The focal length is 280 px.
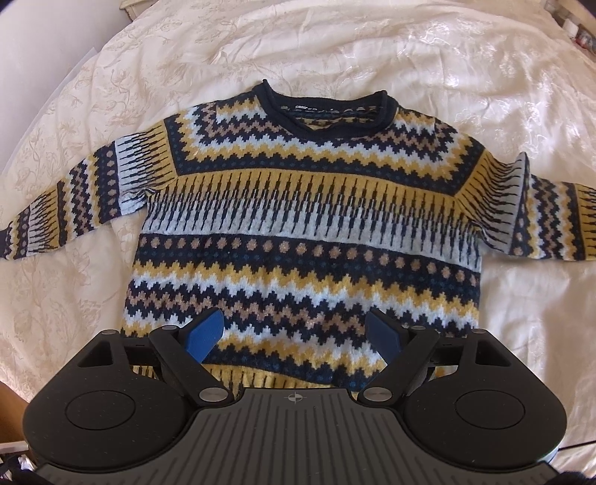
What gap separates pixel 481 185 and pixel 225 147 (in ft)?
1.088

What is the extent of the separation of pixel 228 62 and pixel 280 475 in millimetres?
513

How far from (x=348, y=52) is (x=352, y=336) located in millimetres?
432

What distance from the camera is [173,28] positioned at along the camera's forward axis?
488 mm

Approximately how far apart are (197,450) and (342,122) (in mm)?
366

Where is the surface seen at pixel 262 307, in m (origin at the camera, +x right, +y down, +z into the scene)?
(-0.035, 0.059, 0.277)

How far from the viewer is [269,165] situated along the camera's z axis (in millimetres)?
325

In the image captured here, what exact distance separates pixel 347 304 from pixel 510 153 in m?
0.326

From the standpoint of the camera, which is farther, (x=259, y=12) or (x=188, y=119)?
(x=259, y=12)

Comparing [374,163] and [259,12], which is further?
[259,12]

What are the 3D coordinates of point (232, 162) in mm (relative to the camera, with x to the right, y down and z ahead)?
(-80, -108, 332)

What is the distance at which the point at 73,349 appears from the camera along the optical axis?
0.274m

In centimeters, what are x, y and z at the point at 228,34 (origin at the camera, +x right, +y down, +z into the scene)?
(-14.3, -45.0, 44.3)

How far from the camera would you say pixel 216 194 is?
0.321 metres

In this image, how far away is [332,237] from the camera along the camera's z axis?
0.943 feet

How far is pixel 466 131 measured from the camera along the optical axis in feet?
1.030

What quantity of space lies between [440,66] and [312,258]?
39.9 cm

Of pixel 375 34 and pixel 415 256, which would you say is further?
pixel 375 34

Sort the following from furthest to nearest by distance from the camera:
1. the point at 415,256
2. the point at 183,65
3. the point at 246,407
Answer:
the point at 183,65, the point at 415,256, the point at 246,407

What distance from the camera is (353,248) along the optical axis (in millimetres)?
278

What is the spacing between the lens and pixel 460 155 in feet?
0.984

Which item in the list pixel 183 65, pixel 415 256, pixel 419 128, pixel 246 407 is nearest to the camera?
pixel 246 407

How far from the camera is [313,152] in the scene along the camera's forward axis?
0.324 m
